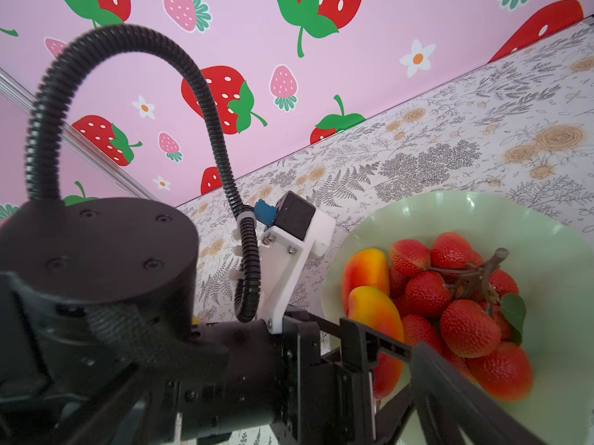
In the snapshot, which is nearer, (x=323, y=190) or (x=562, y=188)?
(x=562, y=188)

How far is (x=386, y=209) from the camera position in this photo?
1.044ft

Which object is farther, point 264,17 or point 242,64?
point 242,64

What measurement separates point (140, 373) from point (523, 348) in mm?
279

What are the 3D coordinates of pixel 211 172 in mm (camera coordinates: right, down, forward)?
(-280, -153, 800)

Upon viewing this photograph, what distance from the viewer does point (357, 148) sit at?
0.530 meters

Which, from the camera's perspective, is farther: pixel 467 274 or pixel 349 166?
pixel 349 166

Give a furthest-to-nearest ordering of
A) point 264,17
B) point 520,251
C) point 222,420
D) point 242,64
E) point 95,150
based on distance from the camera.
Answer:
point 95,150 > point 242,64 > point 264,17 > point 520,251 > point 222,420

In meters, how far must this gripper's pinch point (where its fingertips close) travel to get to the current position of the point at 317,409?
0.052

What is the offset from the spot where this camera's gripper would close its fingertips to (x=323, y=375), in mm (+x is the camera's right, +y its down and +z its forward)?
(18, 25, 35)

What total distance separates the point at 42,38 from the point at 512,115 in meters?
0.984

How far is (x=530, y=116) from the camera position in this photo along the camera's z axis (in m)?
0.359

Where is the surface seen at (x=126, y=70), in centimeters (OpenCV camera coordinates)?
(-42.5, -35.6, 60.0)

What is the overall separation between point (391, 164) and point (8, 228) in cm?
46.5

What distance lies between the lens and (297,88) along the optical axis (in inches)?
22.71

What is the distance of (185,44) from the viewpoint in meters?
0.543

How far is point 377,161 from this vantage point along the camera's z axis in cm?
47.3

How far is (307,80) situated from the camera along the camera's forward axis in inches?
22.16

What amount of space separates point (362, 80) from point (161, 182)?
0.717 metres

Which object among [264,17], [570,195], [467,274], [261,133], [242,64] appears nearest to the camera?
[467,274]

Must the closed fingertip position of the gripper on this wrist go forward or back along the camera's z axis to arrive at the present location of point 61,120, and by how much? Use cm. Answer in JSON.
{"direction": "back", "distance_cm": 1.7}

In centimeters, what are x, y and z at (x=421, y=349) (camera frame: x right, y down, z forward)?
(4.4, 4.2, 9.1)

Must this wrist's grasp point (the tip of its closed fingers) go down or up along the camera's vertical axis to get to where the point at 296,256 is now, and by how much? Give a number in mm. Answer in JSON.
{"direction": "up", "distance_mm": 27}

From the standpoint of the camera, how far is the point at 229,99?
621 millimetres

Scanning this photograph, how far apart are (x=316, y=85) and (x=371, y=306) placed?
19.85 inches

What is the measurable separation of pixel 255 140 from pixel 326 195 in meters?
0.313

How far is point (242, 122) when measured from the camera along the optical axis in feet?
2.166
